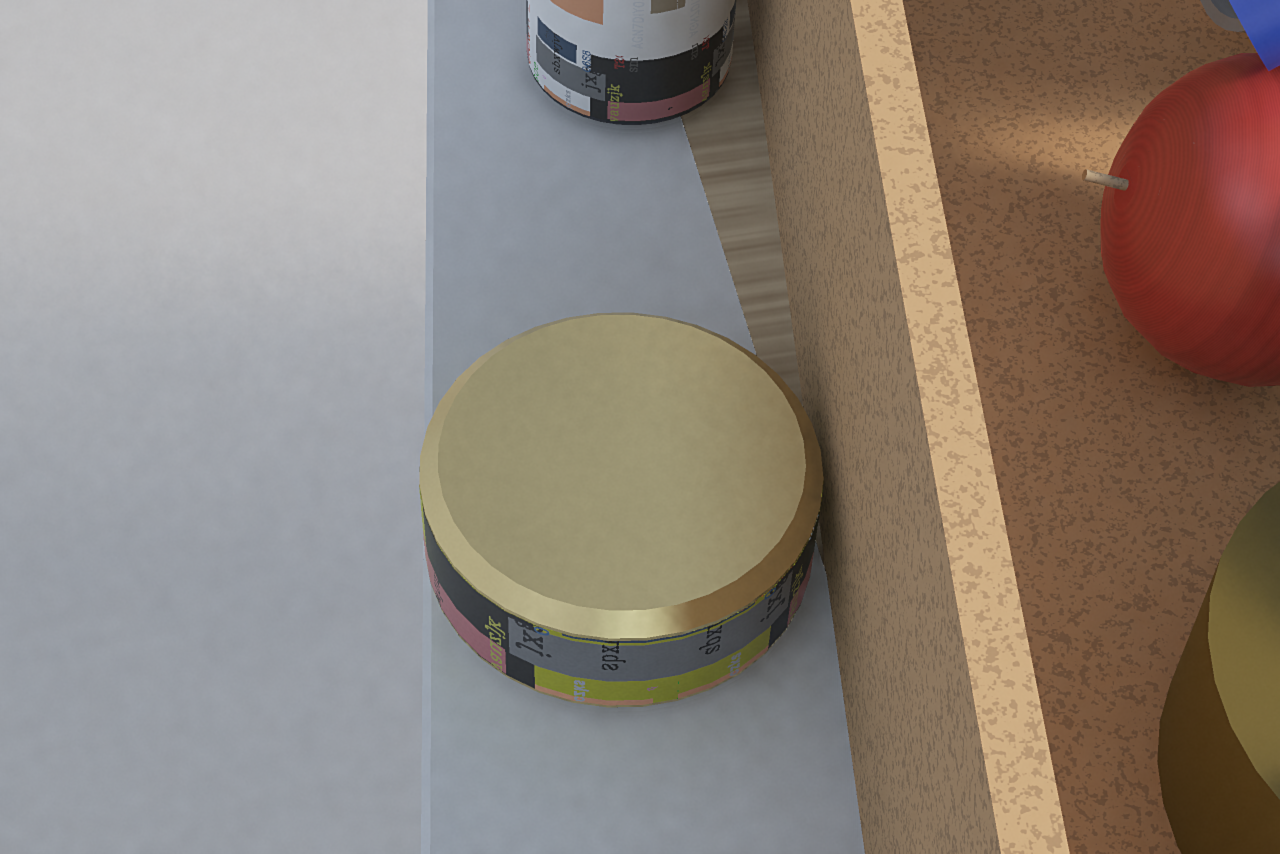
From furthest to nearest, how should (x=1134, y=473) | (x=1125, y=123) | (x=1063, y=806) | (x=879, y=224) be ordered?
1. (x=1125, y=123)
2. (x=1134, y=473)
3. (x=1063, y=806)
4. (x=879, y=224)

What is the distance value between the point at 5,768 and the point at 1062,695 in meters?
0.79

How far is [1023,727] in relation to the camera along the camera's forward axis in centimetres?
35.3

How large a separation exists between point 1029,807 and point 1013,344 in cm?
22.1

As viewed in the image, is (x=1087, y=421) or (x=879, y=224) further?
(x=1087, y=421)

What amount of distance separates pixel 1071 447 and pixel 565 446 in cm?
12.2

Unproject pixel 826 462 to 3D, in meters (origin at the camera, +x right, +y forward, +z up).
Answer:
(0.040, 0.507, -0.008)

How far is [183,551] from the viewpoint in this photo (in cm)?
124.3

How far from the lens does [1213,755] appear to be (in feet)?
1.46

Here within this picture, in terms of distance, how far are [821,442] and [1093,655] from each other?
0.07 m

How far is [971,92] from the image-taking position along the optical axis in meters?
0.60

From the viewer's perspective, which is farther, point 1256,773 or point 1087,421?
point 1087,421

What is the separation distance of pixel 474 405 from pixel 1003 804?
185 millimetres

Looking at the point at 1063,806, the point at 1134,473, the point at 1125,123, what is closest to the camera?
the point at 1063,806

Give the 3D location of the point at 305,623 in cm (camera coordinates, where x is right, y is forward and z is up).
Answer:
(-17.4, 121.8, -10.2)

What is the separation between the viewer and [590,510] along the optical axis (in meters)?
0.48

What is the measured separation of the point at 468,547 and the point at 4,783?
75.4cm

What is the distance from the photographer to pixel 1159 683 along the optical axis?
1.624ft

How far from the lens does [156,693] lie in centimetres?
119.0

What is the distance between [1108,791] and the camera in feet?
1.57

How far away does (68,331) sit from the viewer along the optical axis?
52.45 inches

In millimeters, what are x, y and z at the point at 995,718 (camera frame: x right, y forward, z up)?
(54, 354, -44)

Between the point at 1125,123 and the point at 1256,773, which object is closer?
the point at 1256,773
